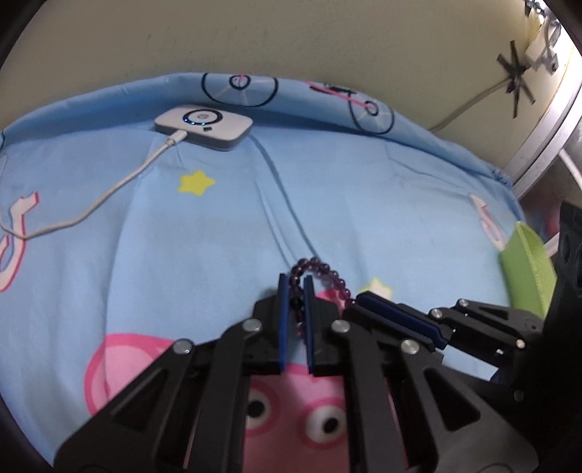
**please estimate depth for the spot at pixel [197, 228]
Use centimeters.**
13.7

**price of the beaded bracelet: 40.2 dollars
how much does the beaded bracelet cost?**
the beaded bracelet costs 40.2 dollars.

**Estimate depth: the bed sheet at [364, 204]. Use centimeters.**
19.0

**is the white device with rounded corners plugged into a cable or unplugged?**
plugged into a cable

**Can you tell me whether the spot at pixel [156, 324] or the wall at [291, 40] is closer to the camera?**
spot at pixel [156, 324]

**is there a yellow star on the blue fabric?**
yes, there's a yellow star printed on the blue fabric.

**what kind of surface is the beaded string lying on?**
it's lying on a light blue fabric with cartoon-like prints on it.

**Is the spot at pixel [196, 207] set back farther from the camera than the spot at pixel [348, 362]?**
yes

